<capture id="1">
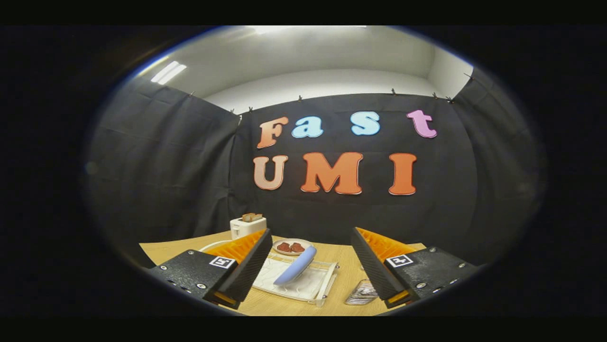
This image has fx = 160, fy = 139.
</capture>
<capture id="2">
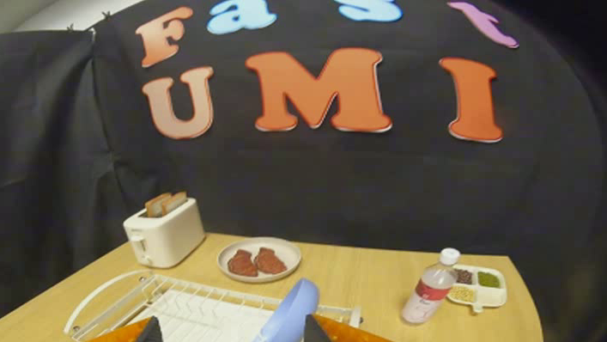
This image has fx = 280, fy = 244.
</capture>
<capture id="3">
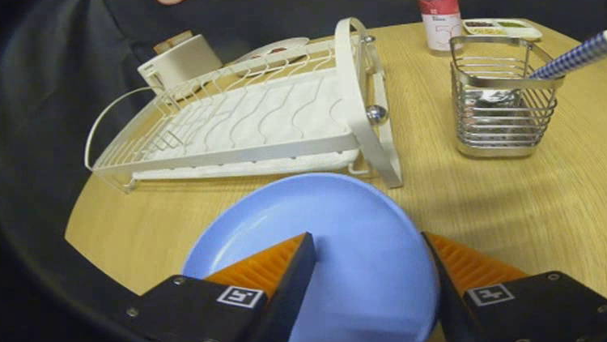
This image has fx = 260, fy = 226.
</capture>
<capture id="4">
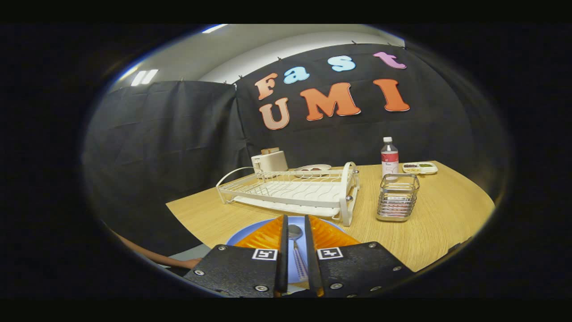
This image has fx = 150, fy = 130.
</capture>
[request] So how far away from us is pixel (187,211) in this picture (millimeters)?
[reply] 462 mm
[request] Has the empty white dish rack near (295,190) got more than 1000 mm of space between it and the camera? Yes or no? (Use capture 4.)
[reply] no
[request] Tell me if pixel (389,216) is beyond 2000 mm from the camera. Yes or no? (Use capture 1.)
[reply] no
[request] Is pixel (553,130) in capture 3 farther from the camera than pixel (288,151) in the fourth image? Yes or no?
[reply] no
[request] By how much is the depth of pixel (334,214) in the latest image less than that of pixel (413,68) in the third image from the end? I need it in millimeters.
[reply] 301 mm
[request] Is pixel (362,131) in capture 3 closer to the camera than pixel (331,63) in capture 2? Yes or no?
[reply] yes
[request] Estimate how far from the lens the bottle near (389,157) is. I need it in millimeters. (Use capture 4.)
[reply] 405 mm
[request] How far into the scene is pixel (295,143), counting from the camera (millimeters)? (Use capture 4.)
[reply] 995 mm
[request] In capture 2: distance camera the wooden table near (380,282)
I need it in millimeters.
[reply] 545 mm
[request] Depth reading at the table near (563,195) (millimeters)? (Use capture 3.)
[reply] 131 mm
